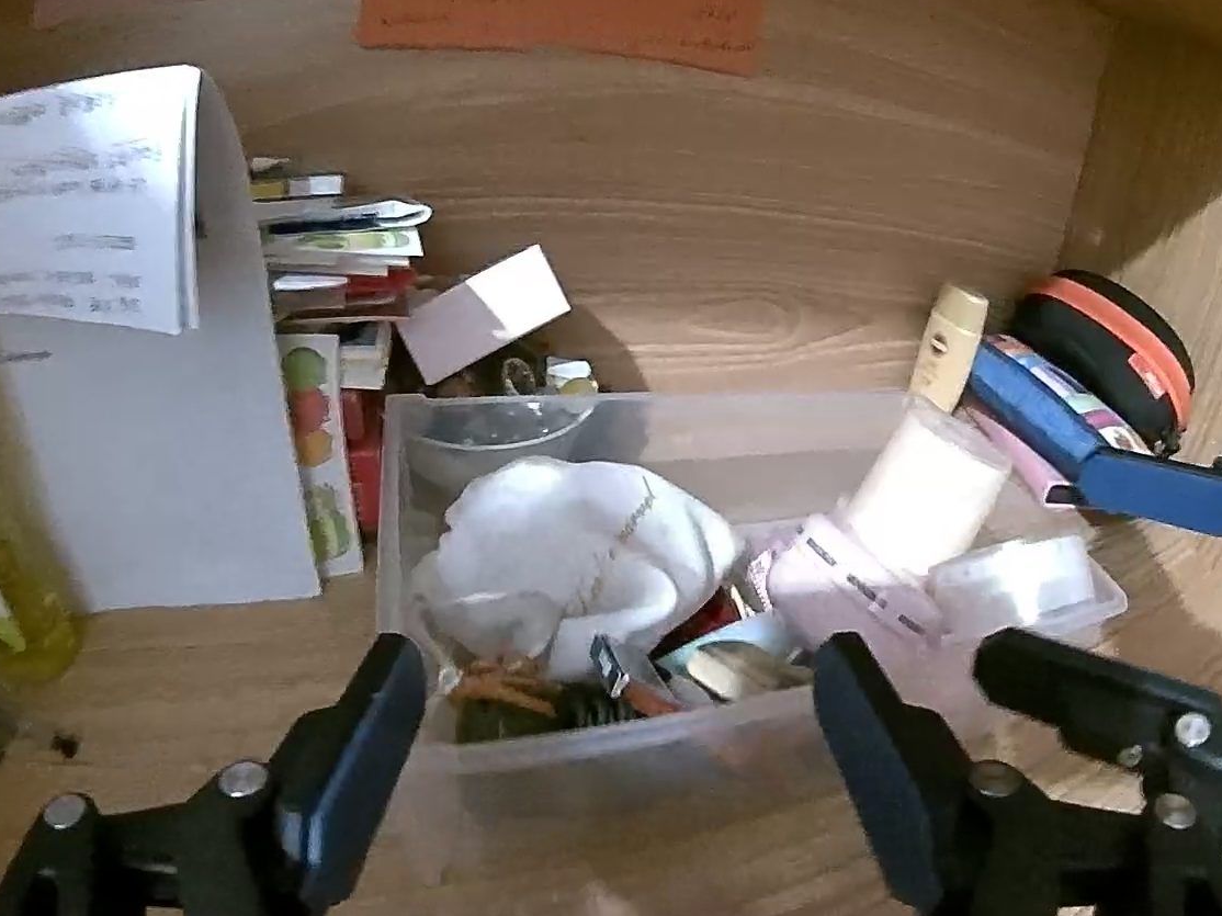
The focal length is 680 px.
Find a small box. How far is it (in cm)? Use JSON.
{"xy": [490, 311], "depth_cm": 28.0}
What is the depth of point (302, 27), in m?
0.239
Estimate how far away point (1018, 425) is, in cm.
39.7
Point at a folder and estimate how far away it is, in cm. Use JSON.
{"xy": [183, 442], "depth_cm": 20.9}
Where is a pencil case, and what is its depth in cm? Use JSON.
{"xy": [1050, 398], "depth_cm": 37.3}
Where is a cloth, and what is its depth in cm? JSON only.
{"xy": [578, 552], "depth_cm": 20.7}
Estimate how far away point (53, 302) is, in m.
0.137
